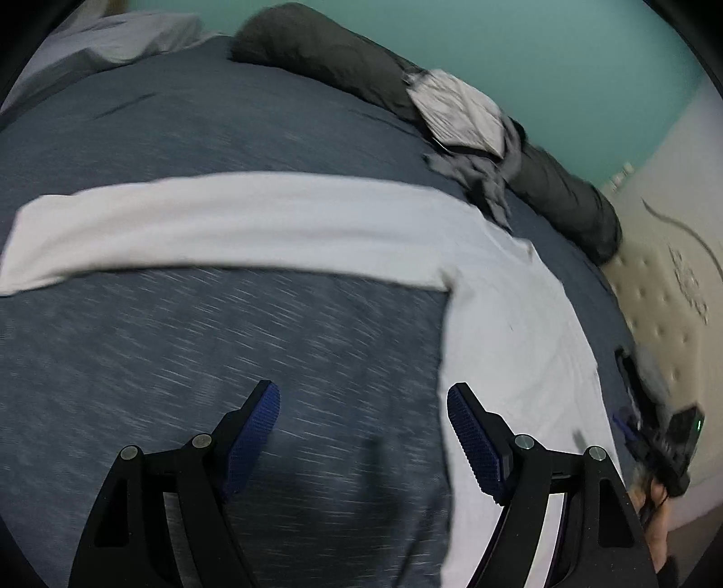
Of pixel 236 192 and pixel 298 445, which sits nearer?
pixel 298 445

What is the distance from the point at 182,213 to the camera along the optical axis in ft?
0.632

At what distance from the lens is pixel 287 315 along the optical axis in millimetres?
209

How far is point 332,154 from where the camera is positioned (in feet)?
1.268

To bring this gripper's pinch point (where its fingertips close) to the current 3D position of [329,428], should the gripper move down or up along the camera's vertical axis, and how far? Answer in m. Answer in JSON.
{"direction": "down", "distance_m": 0.047}

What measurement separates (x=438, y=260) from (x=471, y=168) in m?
0.482

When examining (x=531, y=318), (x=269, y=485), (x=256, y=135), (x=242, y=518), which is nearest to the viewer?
(x=242, y=518)

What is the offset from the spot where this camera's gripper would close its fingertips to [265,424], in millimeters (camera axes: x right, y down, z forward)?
(-35, 6, -40)

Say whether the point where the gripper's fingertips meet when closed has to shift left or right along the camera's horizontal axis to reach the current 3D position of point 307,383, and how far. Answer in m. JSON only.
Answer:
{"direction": "left", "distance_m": 0.039}

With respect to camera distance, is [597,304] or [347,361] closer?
[347,361]

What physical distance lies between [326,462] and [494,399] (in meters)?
0.189

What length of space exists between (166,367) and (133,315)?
4.6 cm

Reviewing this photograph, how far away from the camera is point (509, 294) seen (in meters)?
0.395

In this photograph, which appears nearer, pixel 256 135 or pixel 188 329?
pixel 188 329

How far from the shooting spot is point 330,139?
41.8 centimetres

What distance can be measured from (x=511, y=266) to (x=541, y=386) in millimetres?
240

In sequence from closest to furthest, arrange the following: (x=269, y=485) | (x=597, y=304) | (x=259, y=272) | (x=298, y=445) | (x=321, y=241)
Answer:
(x=269, y=485) < (x=298, y=445) < (x=259, y=272) < (x=321, y=241) < (x=597, y=304)

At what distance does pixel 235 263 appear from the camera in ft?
0.672

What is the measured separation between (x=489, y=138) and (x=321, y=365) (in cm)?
83.6

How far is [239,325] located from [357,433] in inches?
4.48

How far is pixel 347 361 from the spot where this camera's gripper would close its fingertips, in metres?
0.086

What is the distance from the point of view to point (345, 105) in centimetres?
57.1

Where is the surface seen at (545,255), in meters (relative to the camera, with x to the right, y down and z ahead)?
(0.522, -0.153, 0.669)

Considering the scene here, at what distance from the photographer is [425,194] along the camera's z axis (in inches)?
16.23

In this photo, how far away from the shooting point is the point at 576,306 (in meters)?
0.594

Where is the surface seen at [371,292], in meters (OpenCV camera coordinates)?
(0.008, -0.016, 0.263)

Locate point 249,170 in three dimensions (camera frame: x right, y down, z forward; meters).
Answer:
(-0.131, -0.161, 0.278)
